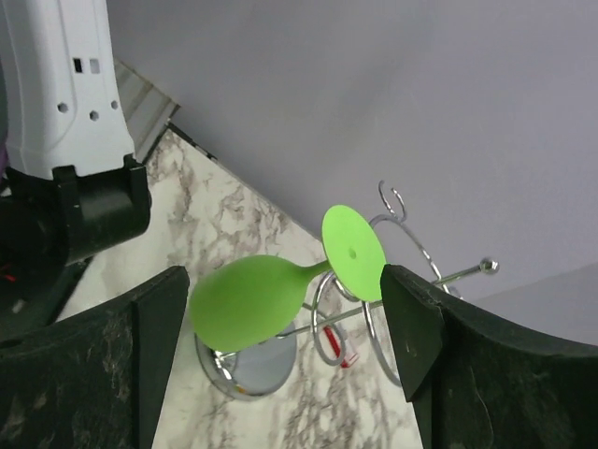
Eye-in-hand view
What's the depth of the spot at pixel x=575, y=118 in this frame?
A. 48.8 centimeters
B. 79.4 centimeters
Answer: A
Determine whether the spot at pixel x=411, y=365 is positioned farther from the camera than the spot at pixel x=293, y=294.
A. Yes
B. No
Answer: B
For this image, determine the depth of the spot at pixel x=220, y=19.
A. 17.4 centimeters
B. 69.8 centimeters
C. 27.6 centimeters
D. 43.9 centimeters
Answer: D
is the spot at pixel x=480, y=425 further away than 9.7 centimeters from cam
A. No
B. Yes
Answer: A
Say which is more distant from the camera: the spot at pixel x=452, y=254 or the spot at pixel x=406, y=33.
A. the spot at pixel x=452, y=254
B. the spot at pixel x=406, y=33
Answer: A
